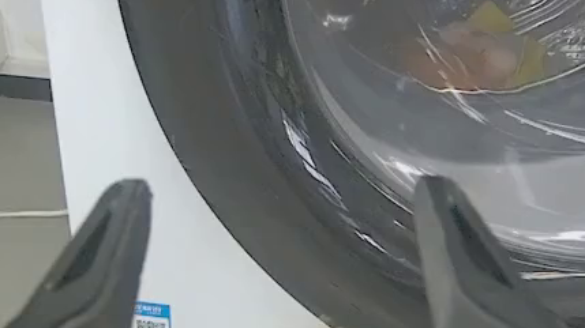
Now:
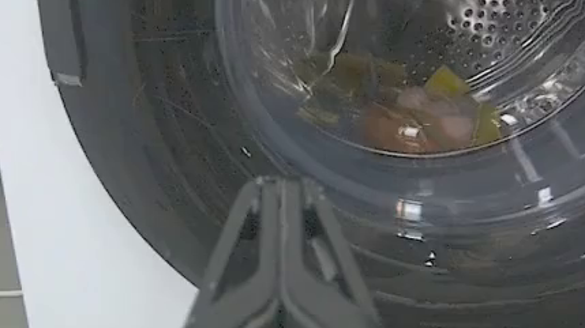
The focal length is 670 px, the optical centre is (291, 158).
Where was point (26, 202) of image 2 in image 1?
[74, 120]
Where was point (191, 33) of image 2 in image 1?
out of view
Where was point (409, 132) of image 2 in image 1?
[453, 67]
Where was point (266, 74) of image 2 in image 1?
[321, 1]
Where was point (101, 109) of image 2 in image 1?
[159, 24]
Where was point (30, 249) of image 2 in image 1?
[77, 165]
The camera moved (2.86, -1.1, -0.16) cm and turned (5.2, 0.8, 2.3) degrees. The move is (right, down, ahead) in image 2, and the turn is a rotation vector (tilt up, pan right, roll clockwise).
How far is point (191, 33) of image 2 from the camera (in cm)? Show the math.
Same point in image 1: out of view, so can't triangulate
Depth: about 40.8 cm
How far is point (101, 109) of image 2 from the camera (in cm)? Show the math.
Same point in image 1: (159, 24)
Lens distortion: small
Corrected for the turn = (159, 24) rotated by (-5.2, -0.8, -2.3) degrees = (147, 91)
Shift in x = 147 - 101 = 46 px
Pixels from centre = 147 - 291 = -144 px
Depth = (focal length * move right - pixels from centre * move ahead) / shift = (670 * 2.86 - (-144) * (-0.16)) / 46 = (1916.2 - 23.04) / 46 = 1893.16 / 46 = 41.2 cm
